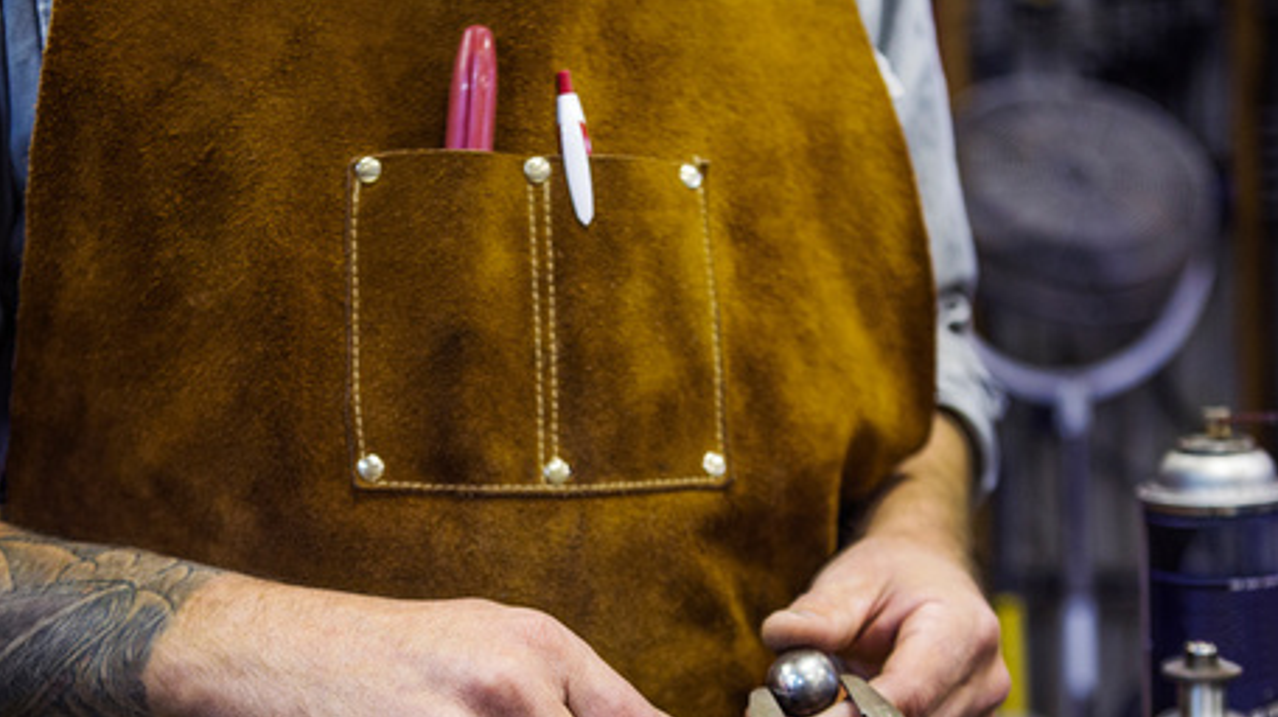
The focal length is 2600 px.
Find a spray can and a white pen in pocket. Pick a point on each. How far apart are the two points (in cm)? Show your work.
Spray can: pixel (1228, 595), depth ~ 120.2 cm
White pen in pocket: pixel (575, 147), depth ~ 106.0 cm
Difference in the image plane ~ 35.1 cm
Depth difference = 120.2 - 106.0 = 14.2 cm
Distance = sqrt(difference in the image plane**2 + depth difference**2) = sqrt(35.1**2 + 14.2**2) = 37.9 cm
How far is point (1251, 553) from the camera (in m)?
1.203
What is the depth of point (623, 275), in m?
1.081
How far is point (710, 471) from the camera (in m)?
1.105
